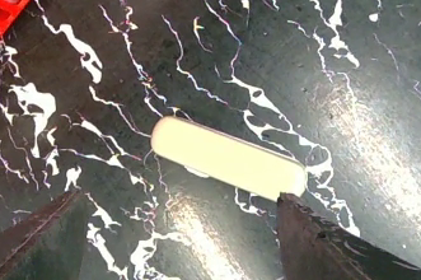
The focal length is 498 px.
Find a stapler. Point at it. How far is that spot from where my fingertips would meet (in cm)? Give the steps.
Where the fingertips would meet: pixel (178, 201), depth ≈ 14.9 cm
Stapler: pixel (227, 158), depth ≈ 31.5 cm
Ahead = object depth − fingertip depth = 31.5 − 14.9 = 16.6 cm
Right of the fingertips ≈ 2.9 cm
Down from the fingertips ≈ -0.6 cm
Distance = √(ahead² + right² + down²) = √(16.6² + 2.9² + (-0.6)²) = 16.9 cm
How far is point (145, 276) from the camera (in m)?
0.370
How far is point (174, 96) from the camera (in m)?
0.367
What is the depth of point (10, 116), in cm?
38.3
